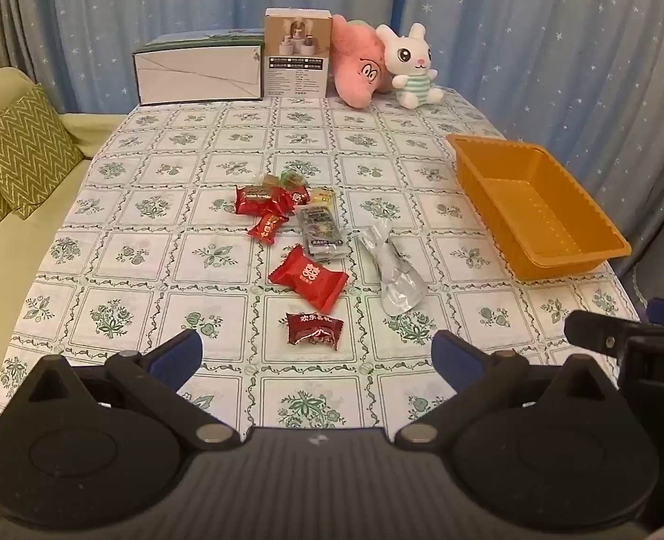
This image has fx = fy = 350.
Need to know if the pink plush seen at (357, 64) is further from the camera than the table seen at (147, 252).
[a] Yes
[b] No
-> a
Need to know if the flat white box seen at (198, 76) is further from the camera than the grey packet seen at (320, 233).
[a] No
[b] Yes
-> b
Need to know if the white rabbit toy seen at (408, 64) is further from the camera than the bright red candy seen at (308, 278).
[a] Yes
[b] No
-> a
Need to know if the crumpled silver pouch seen at (391, 269) is further from the camera than the dark red candy seen at (313, 329).
[a] No
[b] Yes
-> b
